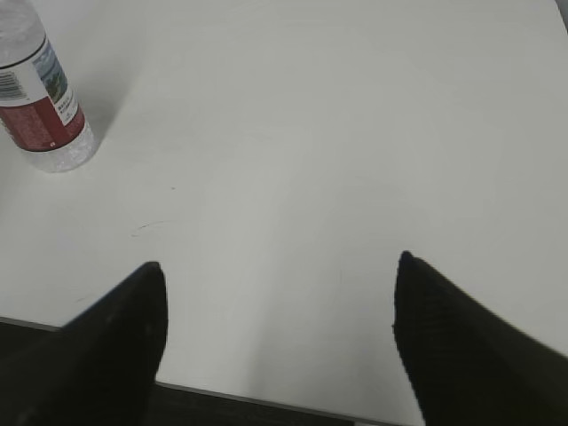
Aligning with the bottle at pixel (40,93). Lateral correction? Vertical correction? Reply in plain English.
Go 185 mm to the left and 5 mm up.
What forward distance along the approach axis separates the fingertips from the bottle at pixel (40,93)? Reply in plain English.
Around 253 mm forward.
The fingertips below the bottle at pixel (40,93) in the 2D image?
Yes.
